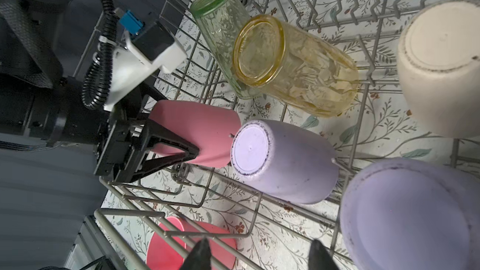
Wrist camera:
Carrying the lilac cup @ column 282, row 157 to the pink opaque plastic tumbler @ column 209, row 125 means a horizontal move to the left in the frame.
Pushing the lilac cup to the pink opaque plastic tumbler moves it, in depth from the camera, farther
